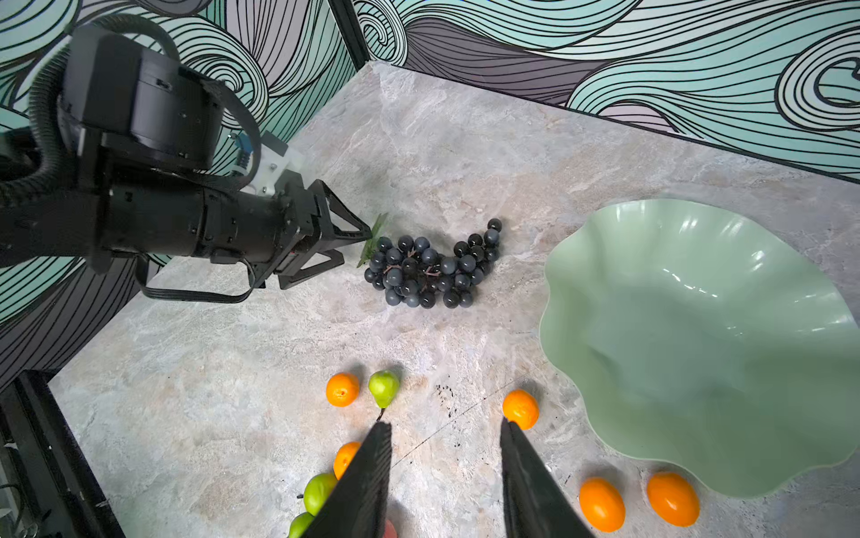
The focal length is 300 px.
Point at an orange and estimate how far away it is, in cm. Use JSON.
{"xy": [673, 499], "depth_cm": 22.7}
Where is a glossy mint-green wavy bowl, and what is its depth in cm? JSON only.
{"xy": [700, 333], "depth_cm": 29.5}
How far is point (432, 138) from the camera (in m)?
0.489
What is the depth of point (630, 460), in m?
0.262
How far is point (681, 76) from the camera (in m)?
0.383
